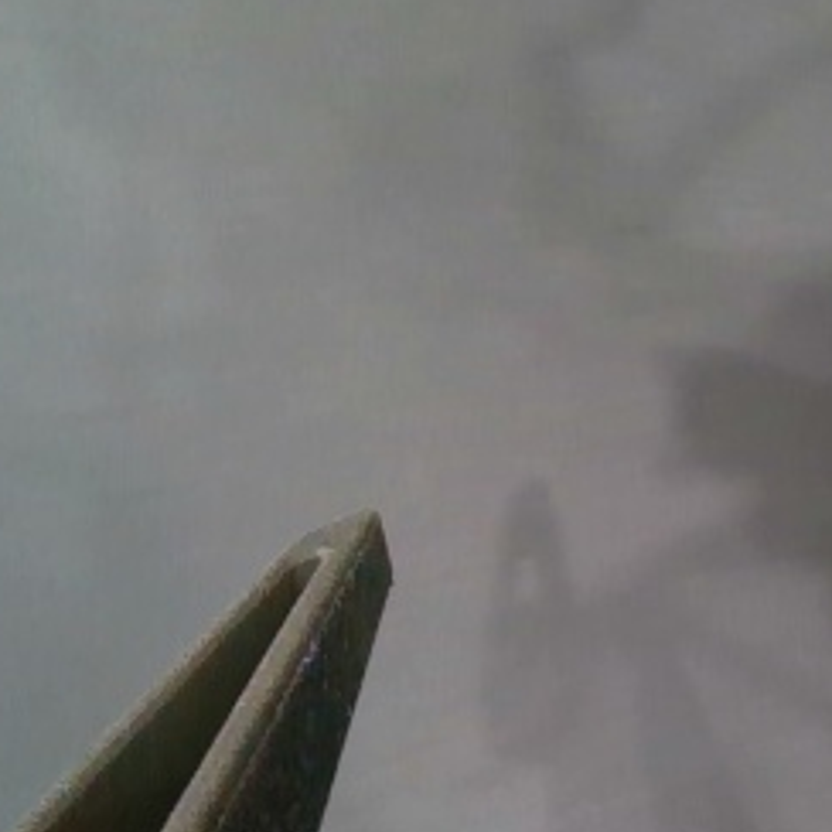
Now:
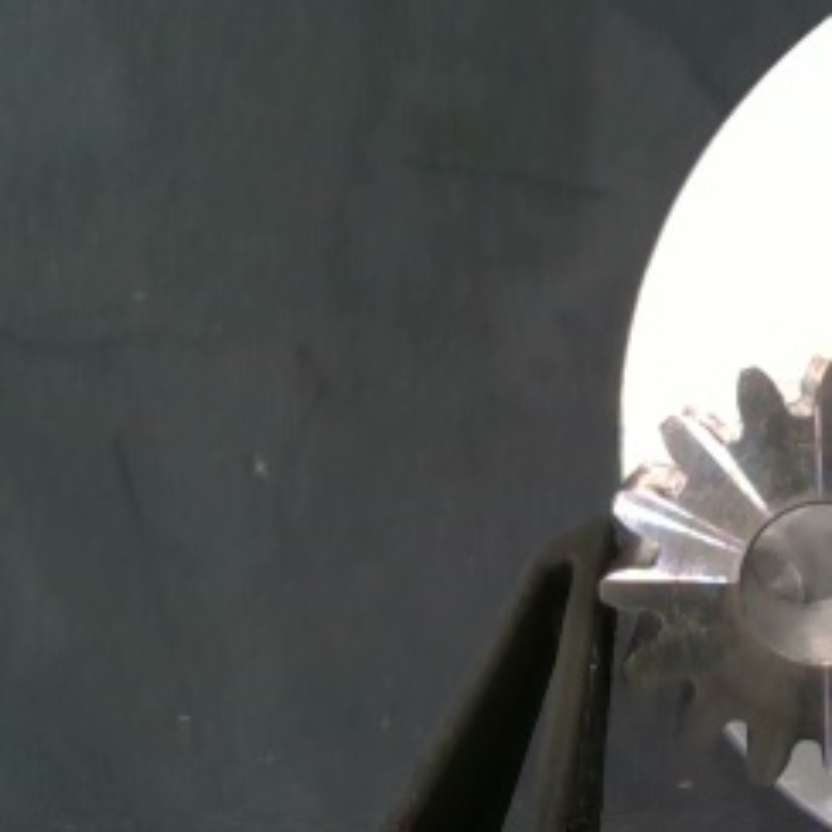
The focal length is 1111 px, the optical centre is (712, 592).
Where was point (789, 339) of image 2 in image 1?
out of view
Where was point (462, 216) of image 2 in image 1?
out of view
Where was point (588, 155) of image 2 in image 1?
out of view
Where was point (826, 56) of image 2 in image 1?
out of view
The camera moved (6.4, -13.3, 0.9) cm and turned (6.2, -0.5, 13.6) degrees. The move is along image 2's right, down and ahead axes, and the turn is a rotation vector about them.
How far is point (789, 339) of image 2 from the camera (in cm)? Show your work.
Same point in image 1: out of view, so can't triangulate
Depth by eye ≈ 15.4 cm
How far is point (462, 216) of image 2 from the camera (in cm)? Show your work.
Same point in image 1: out of view, so can't triangulate
Depth by eye ≈ 15.9 cm
